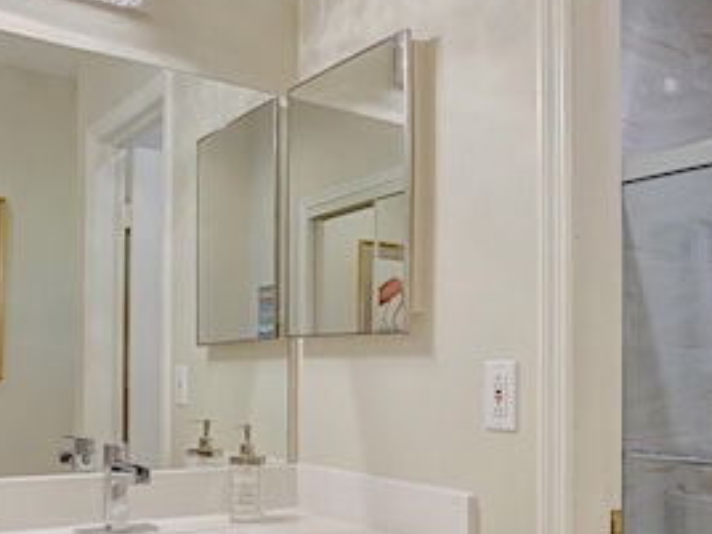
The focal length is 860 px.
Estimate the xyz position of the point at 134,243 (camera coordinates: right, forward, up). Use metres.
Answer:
(-0.47, 1.81, 0.05)

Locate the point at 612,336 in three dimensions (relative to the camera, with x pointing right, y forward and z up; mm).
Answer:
(404, 1375, -114)

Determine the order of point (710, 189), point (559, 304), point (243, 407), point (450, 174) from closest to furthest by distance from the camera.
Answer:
point (559, 304), point (450, 174), point (243, 407), point (710, 189)

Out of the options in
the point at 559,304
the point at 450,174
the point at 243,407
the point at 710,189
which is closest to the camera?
the point at 559,304

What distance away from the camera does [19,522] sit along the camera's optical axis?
1.55 meters

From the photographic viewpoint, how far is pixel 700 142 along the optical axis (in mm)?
2916

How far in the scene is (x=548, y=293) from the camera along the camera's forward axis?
1.36 metres

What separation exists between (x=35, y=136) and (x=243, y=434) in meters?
0.75

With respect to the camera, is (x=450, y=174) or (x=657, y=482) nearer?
(x=450, y=174)

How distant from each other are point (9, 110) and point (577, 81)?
40.9 inches

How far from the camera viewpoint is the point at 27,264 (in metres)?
1.66

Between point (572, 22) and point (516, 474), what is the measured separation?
72cm

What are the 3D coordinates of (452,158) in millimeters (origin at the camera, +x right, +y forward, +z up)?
(172, 1591, 190)

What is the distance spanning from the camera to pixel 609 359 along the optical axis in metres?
1.36

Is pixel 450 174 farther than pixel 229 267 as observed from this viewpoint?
No

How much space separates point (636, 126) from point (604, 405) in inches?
70.1

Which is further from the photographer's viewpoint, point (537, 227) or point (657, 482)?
point (657, 482)

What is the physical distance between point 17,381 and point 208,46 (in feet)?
2.67

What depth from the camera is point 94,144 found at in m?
1.76

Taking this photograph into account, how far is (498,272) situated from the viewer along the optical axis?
1.47m

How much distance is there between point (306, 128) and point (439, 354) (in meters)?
0.63

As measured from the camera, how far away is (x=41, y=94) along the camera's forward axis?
1.69 metres

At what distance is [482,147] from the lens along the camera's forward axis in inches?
60.3
